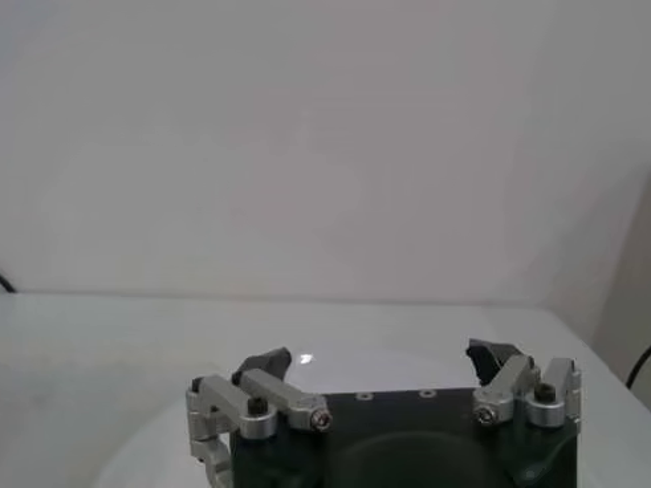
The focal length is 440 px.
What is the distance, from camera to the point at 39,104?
532 mm

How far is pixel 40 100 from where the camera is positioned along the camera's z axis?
531 millimetres

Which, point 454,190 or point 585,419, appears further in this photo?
point 454,190

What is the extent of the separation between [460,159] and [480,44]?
130 millimetres

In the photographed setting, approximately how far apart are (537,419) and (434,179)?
1.402ft

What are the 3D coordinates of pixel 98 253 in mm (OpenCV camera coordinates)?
(-295, 13, 592)

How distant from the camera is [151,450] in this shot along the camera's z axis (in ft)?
1.030

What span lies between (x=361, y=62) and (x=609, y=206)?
36.1 cm

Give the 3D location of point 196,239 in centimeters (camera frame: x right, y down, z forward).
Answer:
(-16.5, -0.6, 57.9)

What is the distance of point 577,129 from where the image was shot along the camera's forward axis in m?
0.506

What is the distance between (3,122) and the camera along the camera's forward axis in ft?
1.782

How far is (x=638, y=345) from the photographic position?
567 mm

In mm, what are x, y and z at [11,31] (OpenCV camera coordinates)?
(-342, -232, 506)

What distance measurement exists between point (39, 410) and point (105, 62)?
36.7cm

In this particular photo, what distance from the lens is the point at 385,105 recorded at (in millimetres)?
510

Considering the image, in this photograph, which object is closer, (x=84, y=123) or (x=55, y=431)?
(x=55, y=431)

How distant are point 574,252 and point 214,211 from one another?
0.474 m

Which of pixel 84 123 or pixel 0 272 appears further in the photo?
pixel 0 272

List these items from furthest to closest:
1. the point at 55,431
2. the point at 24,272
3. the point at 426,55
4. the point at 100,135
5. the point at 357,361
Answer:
the point at 24,272
the point at 100,135
the point at 426,55
the point at 357,361
the point at 55,431

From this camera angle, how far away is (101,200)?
56.8 centimetres

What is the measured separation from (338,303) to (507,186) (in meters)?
0.266

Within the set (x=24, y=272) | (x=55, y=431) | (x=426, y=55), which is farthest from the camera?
(x=24, y=272)

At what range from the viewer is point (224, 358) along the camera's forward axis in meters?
0.455
